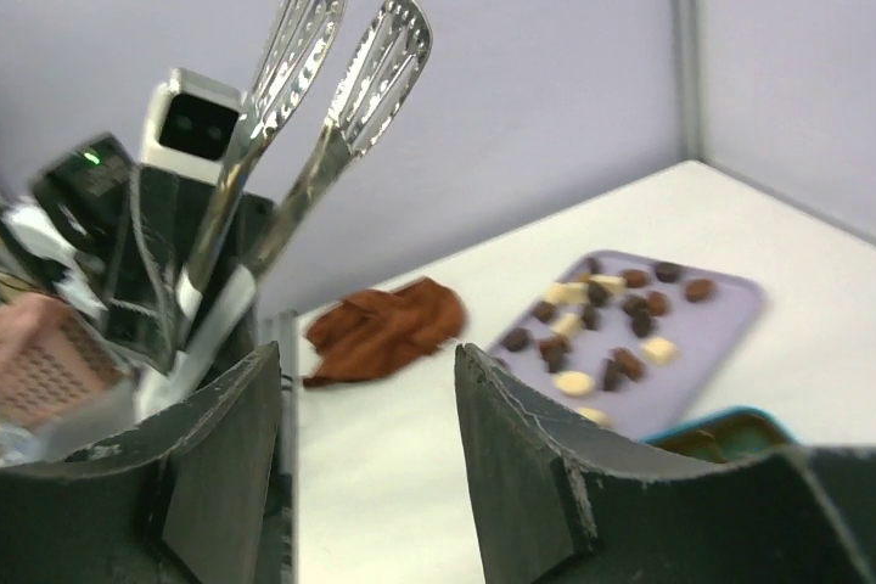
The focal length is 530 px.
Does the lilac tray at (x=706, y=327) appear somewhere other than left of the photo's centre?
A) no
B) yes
B
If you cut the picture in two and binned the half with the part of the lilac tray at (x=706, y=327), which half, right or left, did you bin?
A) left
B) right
B
